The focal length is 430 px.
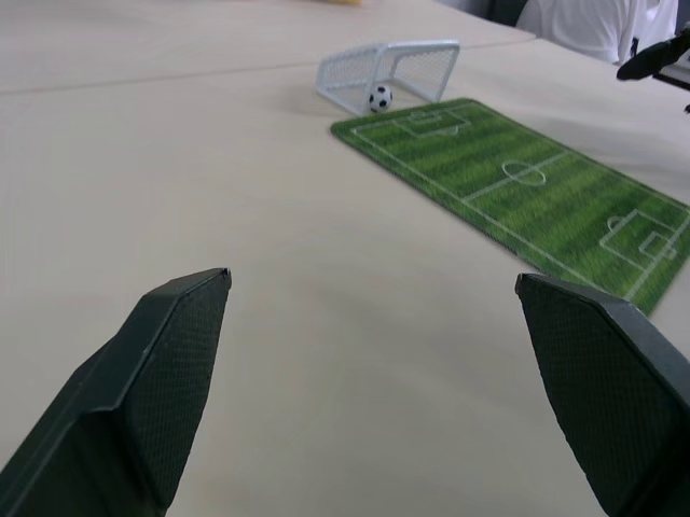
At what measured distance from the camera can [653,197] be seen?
0.324 meters

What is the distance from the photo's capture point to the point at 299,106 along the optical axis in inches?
13.04

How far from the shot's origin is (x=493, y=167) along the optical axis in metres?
0.312

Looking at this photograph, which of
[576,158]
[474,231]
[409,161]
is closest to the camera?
[474,231]

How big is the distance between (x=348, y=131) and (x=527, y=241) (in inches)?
5.82

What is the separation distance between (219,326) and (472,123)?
340 millimetres

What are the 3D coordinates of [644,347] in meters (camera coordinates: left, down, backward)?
(-0.045, 0.013, -0.063)

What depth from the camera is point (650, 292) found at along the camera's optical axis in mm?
226

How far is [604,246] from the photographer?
255mm

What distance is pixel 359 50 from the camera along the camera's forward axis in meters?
0.311

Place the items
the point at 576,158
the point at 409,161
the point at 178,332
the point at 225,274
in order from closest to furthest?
the point at 178,332 < the point at 225,274 < the point at 409,161 < the point at 576,158

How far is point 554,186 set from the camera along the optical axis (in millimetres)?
307

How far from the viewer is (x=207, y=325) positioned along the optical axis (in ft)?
0.283

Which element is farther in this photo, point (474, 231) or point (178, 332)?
point (474, 231)

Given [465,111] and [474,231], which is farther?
[465,111]

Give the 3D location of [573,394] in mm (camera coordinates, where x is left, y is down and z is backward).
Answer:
(-42, 25, -77)

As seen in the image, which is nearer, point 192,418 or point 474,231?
point 192,418

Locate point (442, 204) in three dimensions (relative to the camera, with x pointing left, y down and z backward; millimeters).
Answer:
(-60, -34, -258)

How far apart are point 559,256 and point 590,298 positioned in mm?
178

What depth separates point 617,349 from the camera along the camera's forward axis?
0.218 feet

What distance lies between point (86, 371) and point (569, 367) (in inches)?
3.21

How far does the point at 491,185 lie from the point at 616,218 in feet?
0.289
